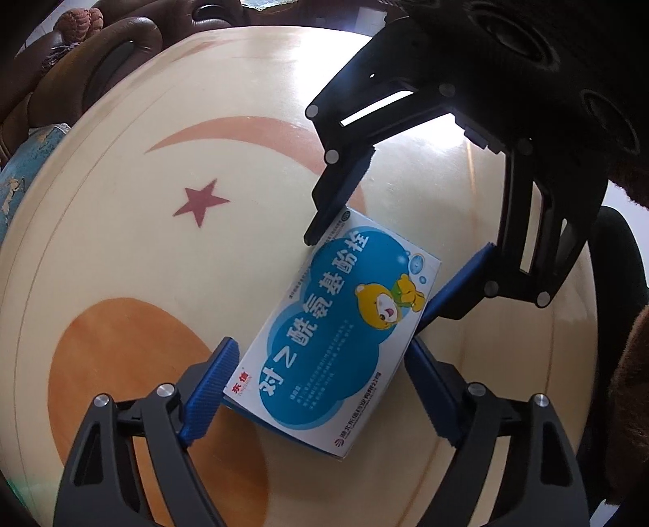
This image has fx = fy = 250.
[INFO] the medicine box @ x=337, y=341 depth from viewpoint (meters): 0.100
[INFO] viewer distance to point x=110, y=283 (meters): 0.124
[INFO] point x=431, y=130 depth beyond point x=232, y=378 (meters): 0.105
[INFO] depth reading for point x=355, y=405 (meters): 0.092
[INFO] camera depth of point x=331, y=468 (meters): 0.101
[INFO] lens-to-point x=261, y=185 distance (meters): 0.155
